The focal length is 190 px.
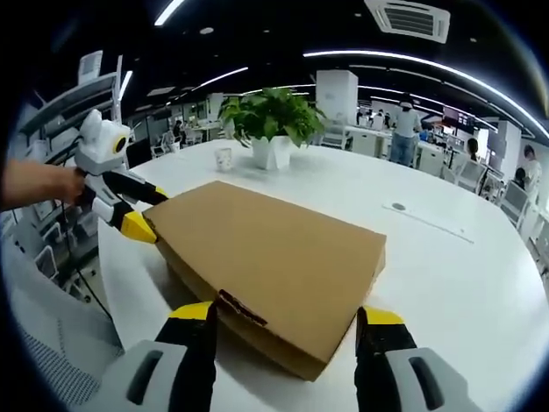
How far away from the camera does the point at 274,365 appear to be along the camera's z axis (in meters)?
0.137

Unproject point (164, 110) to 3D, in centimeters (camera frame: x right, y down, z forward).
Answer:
(-392.0, -343.9, 510.2)

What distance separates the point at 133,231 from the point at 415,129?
296.6 centimetres

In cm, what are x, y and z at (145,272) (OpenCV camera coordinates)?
(-22.9, 11.0, 25.2)

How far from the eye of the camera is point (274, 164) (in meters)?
0.669

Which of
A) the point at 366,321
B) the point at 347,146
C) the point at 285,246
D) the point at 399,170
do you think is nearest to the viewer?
the point at 366,321

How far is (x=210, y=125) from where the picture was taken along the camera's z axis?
503.7 cm

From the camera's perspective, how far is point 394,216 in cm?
37.3

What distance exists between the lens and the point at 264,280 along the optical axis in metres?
0.111

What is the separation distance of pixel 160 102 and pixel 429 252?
7405 mm

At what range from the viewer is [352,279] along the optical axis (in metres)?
0.108

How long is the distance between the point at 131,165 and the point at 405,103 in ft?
12.124

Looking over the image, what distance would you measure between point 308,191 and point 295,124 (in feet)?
0.845

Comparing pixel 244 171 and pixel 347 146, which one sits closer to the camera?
pixel 244 171

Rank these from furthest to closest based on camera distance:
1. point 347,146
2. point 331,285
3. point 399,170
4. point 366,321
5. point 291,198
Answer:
point 347,146 > point 399,170 > point 291,198 > point 331,285 > point 366,321

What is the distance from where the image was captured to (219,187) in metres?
0.255

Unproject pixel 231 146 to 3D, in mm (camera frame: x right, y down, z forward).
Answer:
(-303, -413, 1220)

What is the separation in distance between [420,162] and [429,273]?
119.08 inches

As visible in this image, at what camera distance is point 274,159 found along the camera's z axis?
25.86 inches

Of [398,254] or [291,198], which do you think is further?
[291,198]

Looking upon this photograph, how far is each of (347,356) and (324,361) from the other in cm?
12.5

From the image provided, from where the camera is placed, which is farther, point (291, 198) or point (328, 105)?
point (328, 105)

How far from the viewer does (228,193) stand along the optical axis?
0.767ft
